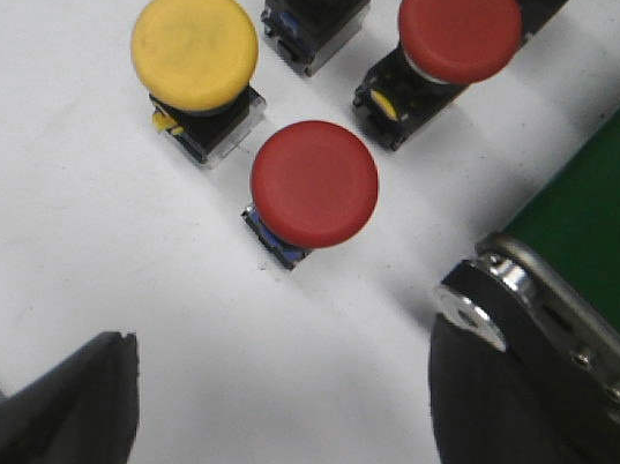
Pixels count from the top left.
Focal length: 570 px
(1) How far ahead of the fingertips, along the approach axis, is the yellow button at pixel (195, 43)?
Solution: 8.4 cm.
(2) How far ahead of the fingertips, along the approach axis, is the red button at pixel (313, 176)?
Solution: 6.6 cm.
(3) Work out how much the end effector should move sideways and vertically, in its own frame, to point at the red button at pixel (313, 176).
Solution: Right: 1.0 cm / up: 3.0 cm.
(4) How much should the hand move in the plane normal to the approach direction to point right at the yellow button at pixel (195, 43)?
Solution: Left: 2.5 cm / up: 6.7 cm.
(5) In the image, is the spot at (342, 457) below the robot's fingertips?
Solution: Yes.
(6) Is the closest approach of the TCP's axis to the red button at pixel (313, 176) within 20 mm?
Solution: No.
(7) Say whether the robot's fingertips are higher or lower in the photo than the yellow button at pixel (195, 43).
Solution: Lower.
